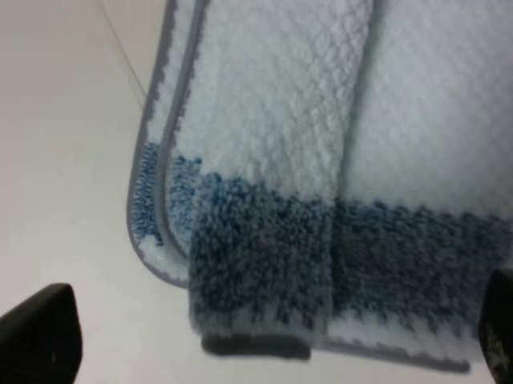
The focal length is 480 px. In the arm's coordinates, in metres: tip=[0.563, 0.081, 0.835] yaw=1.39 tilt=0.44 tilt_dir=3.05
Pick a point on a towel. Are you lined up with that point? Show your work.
Towel: at (323, 166)
Where the gripper would land: (275, 289)
Offset right in the picture ≈ 0.019 m
Offset up in the picture ≈ 0.043 m
Picture right, in the arm's axes = (cos(yaw), sin(yaw)) = (cos(1.39), sin(1.39)) = (0.180, 0.984)
Picture up, in the arm's axes = (-sin(yaw), cos(yaw)) = (-0.984, 0.180)
Move = offset right * picture right + offset up * picture up = 0.019 * (0.180, 0.984) + 0.043 * (-0.984, 0.180) = (-0.039, 0.026) m
Target = tip + move = (0.563, 0.081) + (-0.039, 0.026) = (0.524, 0.107) m
Distance to move = sqrt((-0.039)^2 + 0.026^2) = 0.047 m
Lined up (within 0.02 m)? 0.047 >= 0.02, so no
